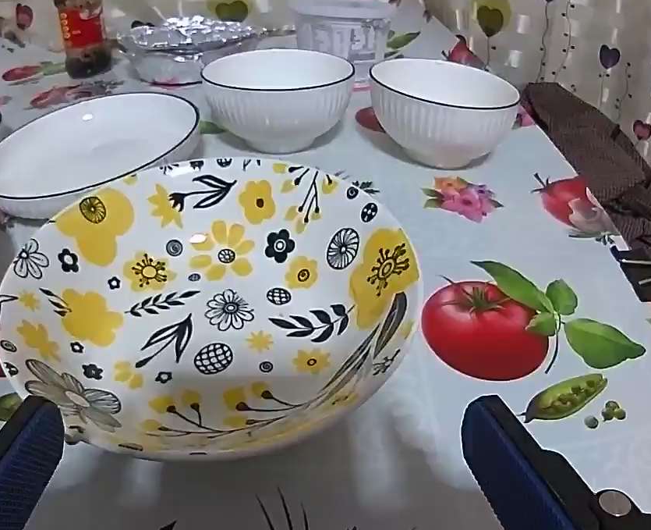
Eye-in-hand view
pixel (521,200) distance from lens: 0.331 metres
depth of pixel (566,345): 0.227 metres
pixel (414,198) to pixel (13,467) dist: 0.292 metres
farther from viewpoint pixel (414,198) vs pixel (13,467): pixel (414,198)
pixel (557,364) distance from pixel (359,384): 0.124 metres
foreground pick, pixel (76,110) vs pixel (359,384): pixel (359,384)
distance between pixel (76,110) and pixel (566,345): 0.413 metres
